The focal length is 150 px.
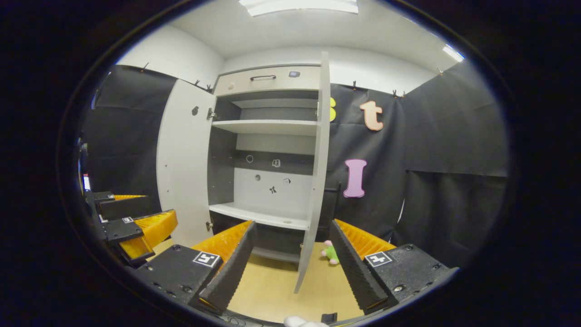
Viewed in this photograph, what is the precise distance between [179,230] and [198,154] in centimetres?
37.6

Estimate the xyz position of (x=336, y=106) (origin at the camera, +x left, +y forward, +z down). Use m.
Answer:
(-0.341, 0.980, -0.518)

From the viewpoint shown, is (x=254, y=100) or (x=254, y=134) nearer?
(x=254, y=100)

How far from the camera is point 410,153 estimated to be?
819 mm

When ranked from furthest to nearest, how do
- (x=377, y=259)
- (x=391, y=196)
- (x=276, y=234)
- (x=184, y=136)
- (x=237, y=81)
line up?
(x=391, y=196)
(x=276, y=234)
(x=237, y=81)
(x=184, y=136)
(x=377, y=259)

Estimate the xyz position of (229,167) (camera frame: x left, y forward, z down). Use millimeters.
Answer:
(363, 808, 2)

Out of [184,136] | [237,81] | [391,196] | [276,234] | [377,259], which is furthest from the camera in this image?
[391,196]

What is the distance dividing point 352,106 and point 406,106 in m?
0.519

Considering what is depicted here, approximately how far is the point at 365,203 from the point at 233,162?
978mm

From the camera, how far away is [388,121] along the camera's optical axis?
0.895 m

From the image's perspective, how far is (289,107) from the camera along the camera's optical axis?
29.38 inches

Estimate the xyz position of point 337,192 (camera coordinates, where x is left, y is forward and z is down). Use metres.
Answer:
(-0.327, 0.976, 0.206)

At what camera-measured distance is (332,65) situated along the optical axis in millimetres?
1003

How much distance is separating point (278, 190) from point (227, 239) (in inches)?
29.15

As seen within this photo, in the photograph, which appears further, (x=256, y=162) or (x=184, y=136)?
(x=256, y=162)

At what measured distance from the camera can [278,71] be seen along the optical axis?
1.640ft

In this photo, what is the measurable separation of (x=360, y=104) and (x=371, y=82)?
34.6 cm

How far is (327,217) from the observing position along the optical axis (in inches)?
39.62

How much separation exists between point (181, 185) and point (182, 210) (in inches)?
4.49

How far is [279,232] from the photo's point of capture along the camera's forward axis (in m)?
0.721

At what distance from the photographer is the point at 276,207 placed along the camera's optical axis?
33.17 inches

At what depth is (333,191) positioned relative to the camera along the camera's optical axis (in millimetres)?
987

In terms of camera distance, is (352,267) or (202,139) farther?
(202,139)
